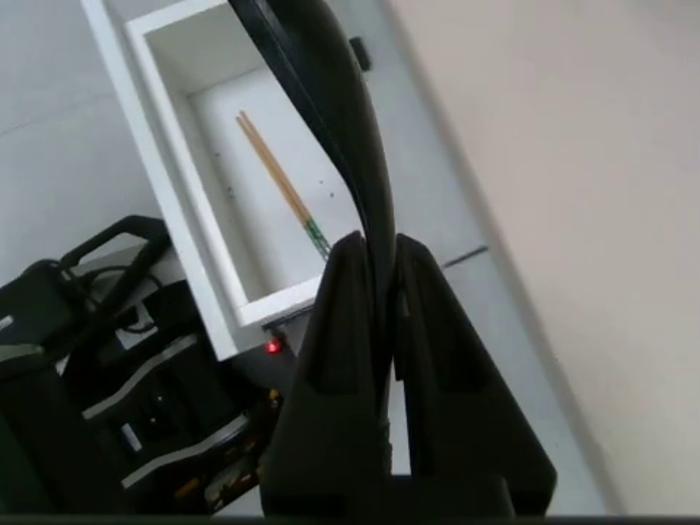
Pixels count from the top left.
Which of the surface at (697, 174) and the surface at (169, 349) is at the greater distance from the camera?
The surface at (169, 349)
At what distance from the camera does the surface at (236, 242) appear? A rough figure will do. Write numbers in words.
Fifty centimetres
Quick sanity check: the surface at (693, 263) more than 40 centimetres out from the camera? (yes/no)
No
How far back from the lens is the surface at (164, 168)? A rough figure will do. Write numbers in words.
Forty-one centimetres
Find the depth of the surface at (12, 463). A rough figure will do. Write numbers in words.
Twenty-four centimetres
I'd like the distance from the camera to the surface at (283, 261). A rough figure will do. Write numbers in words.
Fifty-seven centimetres
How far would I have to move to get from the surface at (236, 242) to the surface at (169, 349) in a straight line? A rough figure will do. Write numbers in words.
Thirty-one centimetres
